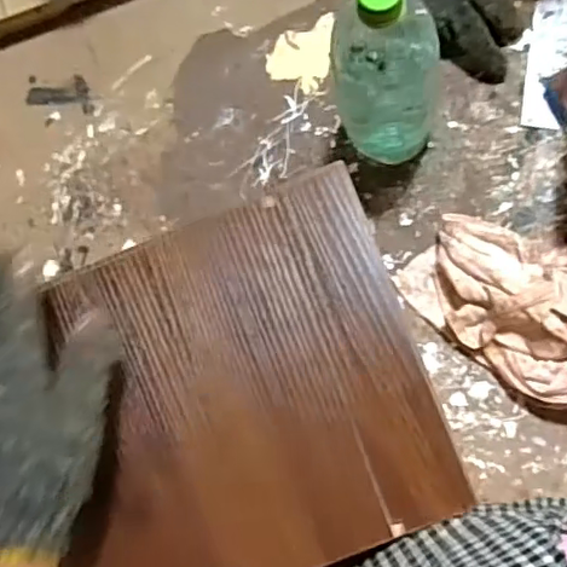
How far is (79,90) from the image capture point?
28.23 inches

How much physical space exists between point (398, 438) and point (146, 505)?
165 millimetres

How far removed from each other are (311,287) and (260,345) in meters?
0.050

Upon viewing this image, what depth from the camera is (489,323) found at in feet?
1.906

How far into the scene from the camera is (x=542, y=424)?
0.577 meters

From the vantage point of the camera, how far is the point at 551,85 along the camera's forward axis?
0.635 m

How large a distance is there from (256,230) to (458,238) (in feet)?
0.726

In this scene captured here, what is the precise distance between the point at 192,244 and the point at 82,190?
0.273 m

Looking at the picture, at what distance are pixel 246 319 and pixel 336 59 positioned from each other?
0.701ft

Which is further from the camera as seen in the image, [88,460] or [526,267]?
[526,267]

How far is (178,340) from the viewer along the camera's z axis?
454 mm

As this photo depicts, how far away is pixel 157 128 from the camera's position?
0.695 meters

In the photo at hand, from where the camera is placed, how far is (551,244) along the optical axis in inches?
23.87

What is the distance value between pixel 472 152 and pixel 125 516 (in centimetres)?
43.9

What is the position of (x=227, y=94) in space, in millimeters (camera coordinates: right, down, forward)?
(-51, -177, 691)

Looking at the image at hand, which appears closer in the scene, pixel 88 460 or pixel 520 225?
pixel 88 460

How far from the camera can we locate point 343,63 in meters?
0.523

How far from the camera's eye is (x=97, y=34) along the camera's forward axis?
0.720m

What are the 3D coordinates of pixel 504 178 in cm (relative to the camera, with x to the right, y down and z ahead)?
(20.5, -9.5, 63.3)

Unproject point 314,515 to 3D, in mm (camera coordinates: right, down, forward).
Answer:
(20, 145, 415)
